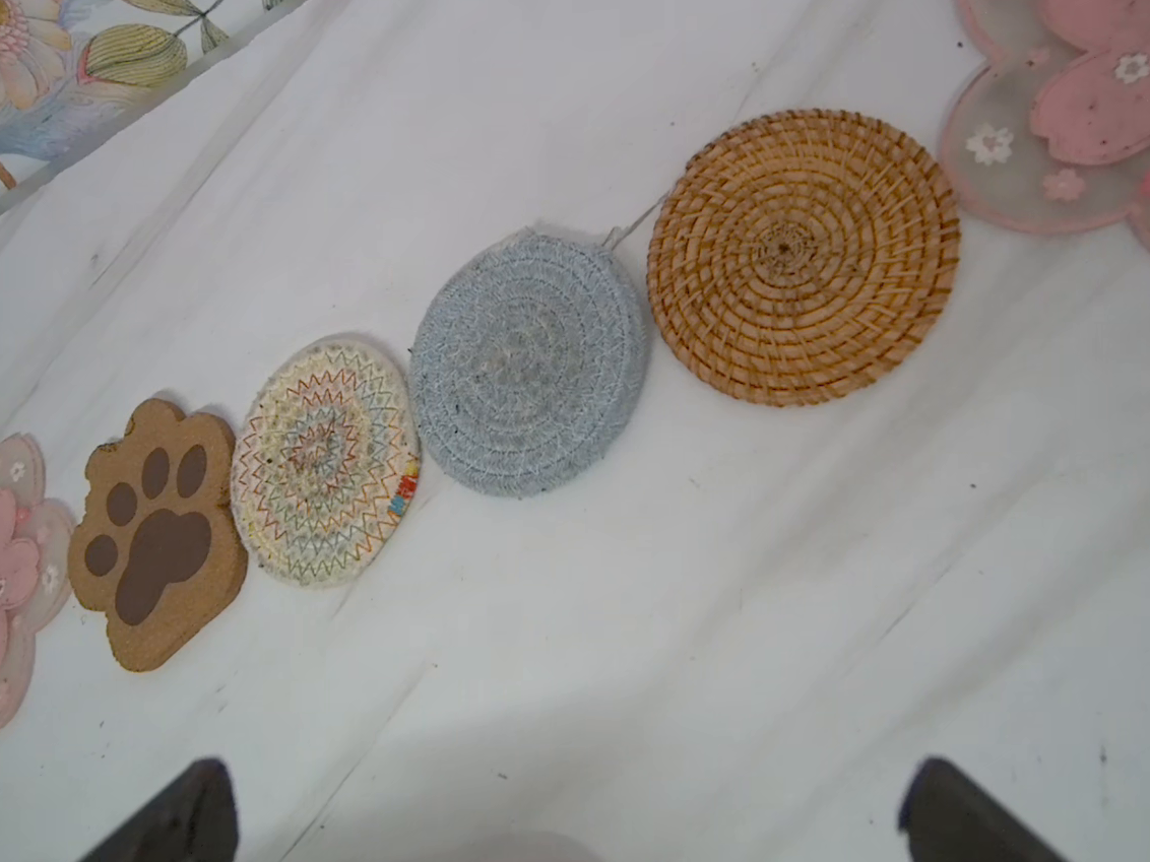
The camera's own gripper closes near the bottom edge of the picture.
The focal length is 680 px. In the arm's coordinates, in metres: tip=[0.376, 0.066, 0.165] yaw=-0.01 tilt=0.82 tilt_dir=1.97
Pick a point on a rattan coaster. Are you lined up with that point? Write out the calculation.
Rattan coaster: at (808, 229)
Where the gripper would land, going straight down: (731, 686)
Gap right in the picture ≈ 0.040 m
Gap up in the picture ≈ 0.147 m
Picture right, in the arm's axes = (cos(yaw), sin(yaw)) = (cos(-0.01), sin(-0.01)) = (1.000, -0.010)
Picture up, in the arm's axes = (-sin(yaw), cos(yaw)) = (0.010, 1.000)
Move = gap right * picture right + gap up * picture up = 0.040 * (1.000, -0.010) + 0.147 * (0.010, 1.000) = (0.041, 0.147) m
Target = tip + move = (0.376, 0.066) + (0.041, 0.147) = (0.417, 0.213) m
Distance to move = sqrt(0.041^2 + 0.147^2) = 0.153 m
Lined up (within 0.02 m)? 0.153 >= 0.02, so no
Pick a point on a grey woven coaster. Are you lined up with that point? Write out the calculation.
Grey woven coaster: at (530, 352)
Where the gripper would land, going straight down: (731, 686)
Gap right in the picture ≈ -0.071 m
Gap up in the picture ≈ 0.119 m
Picture right, in the arm's axes = (cos(yaw), sin(yaw)) = (cos(-0.01), sin(-0.01)) = (1.000, -0.010)
Picture up, in the arm's axes = (-sin(yaw), cos(yaw)) = (0.010, 1.000)
Move = gap right * picture right + gap up * picture up = -0.071 * (1.000, -0.010) + 0.119 * (0.010, 1.000) = (-0.070, 0.120) m
Target = tip + move = (0.376, 0.066) + (-0.070, 0.120) = (0.306, 0.186) m
Distance to move = sqrt((-0.070)^2 + 0.120^2) = 0.139 m
Lined up (within 0.02 m)? 0.139 >= 0.02, so no
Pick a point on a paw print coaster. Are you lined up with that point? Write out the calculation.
Paw print coaster: at (157, 551)
Where the gripper would land, going straight down: (731, 686)
Gap right in the picture ≈ -0.276 m
Gap up in the picture ≈ 0.051 m
Picture right, in the arm's axes = (cos(yaw), sin(yaw)) = (cos(-0.01), sin(-0.01)) = (1.000, -0.010)
Picture up, in the arm's axes = (-sin(yaw), cos(yaw)) = (0.010, 1.000)
Move = gap right * picture right + gap up * picture up = -0.276 * (1.000, -0.010) + 0.051 * (0.010, 1.000) = (-0.275, 0.054) m
Target = tip + move = (0.376, 0.066) + (-0.275, 0.054) = (0.101, 0.120) m
Distance to move = sqrt((-0.275)^2 + 0.054^2) = 0.280 m
Lined up (within 0.02 m)? 0.280 >= 0.02, so no
